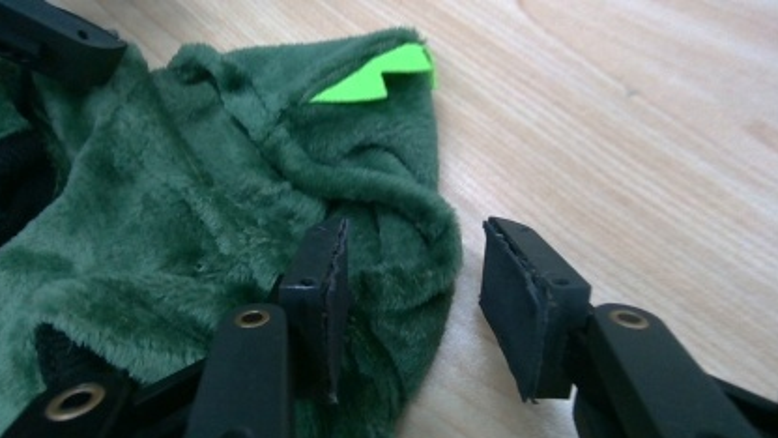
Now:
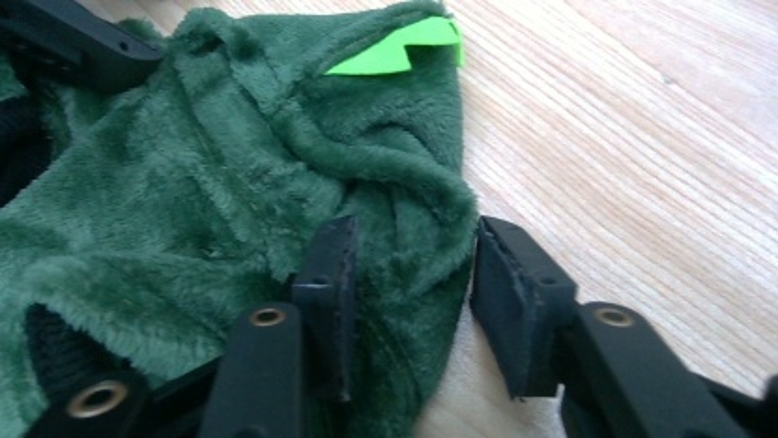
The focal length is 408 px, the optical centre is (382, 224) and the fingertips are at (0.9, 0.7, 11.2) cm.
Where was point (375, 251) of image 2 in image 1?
[358, 262]
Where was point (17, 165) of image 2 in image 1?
[25, 193]
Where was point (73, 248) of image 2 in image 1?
[78, 269]
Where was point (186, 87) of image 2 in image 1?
[175, 109]
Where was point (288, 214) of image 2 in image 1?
[274, 229]
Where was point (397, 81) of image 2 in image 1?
[376, 106]
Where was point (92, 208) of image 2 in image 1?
[92, 232]
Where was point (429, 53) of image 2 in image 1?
[404, 79]
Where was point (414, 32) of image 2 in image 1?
[390, 60]
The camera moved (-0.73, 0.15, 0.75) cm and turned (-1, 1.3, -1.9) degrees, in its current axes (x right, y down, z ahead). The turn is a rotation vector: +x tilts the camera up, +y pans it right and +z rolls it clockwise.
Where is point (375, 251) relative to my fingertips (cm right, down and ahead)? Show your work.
Match in image 1: (358, 262)
Lens distortion: small
Corrected for the turn = (358, 262) rotated by (1, -1.3, 1.9) degrees = (348, 254)
Parallax in x = 348 − 375 = -27 px
Pixels from centre = 348 − 382 = -34 px
Depth = (focal length × move right − pixels from centre × move ahead) / parallax = (408 × (-0.73) − (-34) × 0.75) / (-27) = (-297.84 − (-25.5)) / (-27) = -272.34 / (-27) = 10.1 cm
Right of the camera = (x − centre x) × depth / focal length = (375 − 382) × 10.1 / 408 = -0.2 cm
Down from the camera = (y − centre y) × depth / focal length = (251 − 224) × 10.1 / 408 = 0.7 cm
Offset = (right, down, depth) − fingertips = (-0.2, 0.7, 10.1) − (0.9, 0.7, 11.2) = (-1.1, 0.0, -1.1) cm
Between the fingers? yes
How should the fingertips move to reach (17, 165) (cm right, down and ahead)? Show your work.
Match in image 1: (25, 193)
Lens distortion: small
Corrected for the turn = (25, 193) rotated by (1, -1.3, 1.9) degrees = (9, 173)
Parallax in x = 9 − 17 = -8 px, too small to triangulate
Depth by eye ≈ 10.1 cm
Right of the camera = (x − centre x) × depth / focal length = (17 − 382) × 10.1 / 408 = -9.0 cm
Down from the camera = (y − centre y) × depth / focal length = (165 − 224) × 10.1 / 408 = -1.5 cm
Offset = (right, down, depth) − fingertips = (-9.0, -1.5, 10.1) − (0.9, 0.7, 11.2) = (-9.9, -2.2, -1.1) cm
Between the fingers? no
